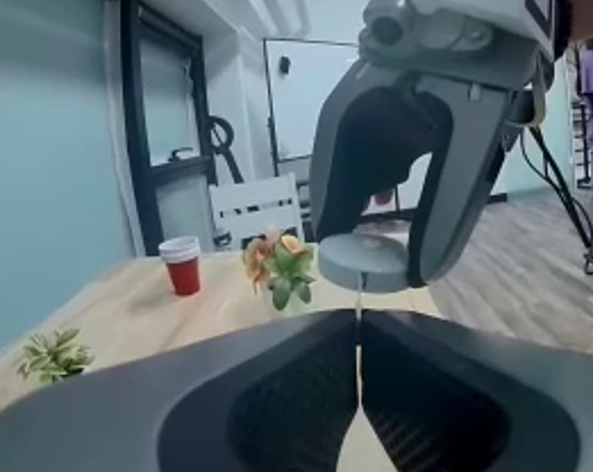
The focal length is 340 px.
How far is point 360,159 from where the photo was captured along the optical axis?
189 millimetres

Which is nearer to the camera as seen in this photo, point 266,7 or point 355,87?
point 355,87

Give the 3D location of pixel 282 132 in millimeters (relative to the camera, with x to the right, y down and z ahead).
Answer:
(-110, -718, 2343)

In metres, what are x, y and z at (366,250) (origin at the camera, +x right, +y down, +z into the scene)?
(0.032, 0.007, 0.159)

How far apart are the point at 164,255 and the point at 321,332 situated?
0.589 meters

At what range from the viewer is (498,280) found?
76.26 inches

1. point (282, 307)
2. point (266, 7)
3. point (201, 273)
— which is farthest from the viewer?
point (266, 7)

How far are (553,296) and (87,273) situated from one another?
2200 millimetres

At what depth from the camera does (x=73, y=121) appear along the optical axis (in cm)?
114.4

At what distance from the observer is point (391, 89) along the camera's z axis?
161 millimetres

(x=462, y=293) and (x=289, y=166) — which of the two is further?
(x=289, y=166)

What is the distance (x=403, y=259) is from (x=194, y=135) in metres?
2.308

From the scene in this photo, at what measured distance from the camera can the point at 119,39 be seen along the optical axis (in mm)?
1305

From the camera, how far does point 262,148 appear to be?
100.65 inches

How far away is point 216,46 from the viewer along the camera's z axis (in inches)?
83.29

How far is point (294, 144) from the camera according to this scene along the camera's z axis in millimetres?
2403

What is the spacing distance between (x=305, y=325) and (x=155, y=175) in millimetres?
1712
